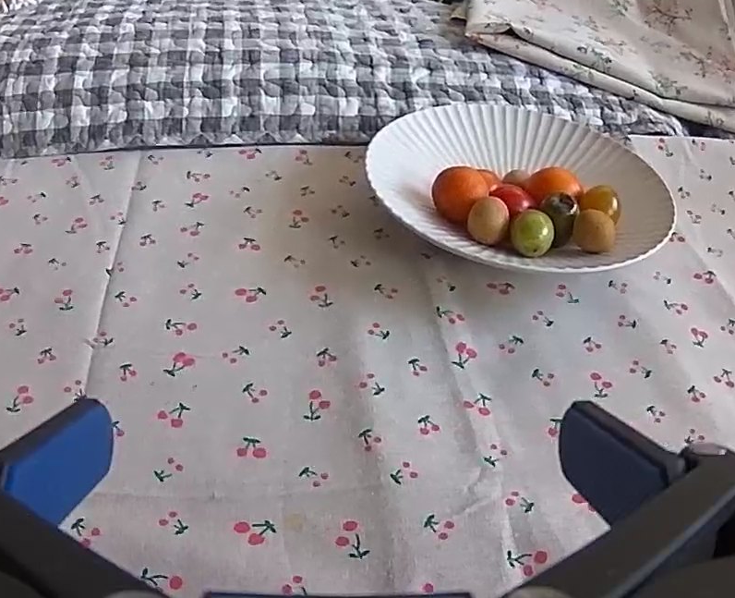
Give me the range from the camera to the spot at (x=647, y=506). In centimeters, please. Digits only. 8.1
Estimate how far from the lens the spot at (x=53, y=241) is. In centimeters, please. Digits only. 43.2
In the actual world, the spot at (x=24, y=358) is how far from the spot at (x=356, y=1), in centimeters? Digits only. 52.3
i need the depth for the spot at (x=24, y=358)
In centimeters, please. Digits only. 35.1
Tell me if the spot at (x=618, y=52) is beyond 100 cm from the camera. No.
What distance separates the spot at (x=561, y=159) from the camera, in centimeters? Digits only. 51.6
